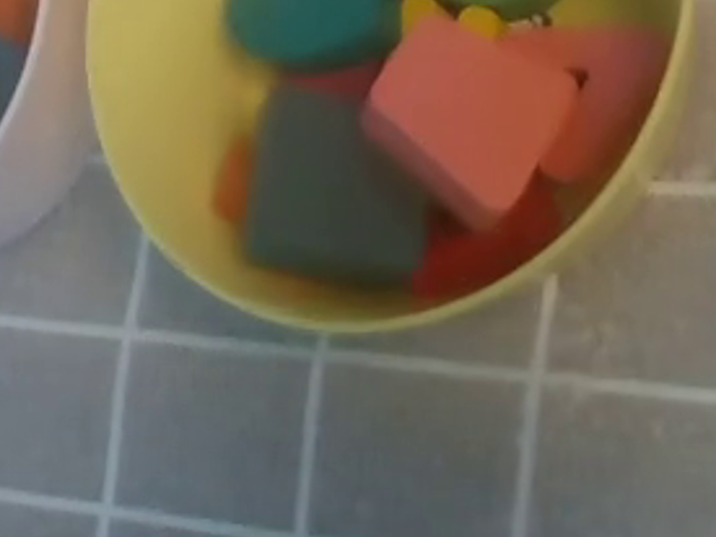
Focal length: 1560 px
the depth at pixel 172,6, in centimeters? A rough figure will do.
32 centimeters.
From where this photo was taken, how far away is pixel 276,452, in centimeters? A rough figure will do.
33 centimeters.
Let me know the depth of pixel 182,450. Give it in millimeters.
338 millimeters.
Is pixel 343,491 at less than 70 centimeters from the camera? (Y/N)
Y.
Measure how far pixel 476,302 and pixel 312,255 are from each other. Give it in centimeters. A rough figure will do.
4 centimeters.
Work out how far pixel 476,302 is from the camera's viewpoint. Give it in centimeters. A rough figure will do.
26 centimeters.
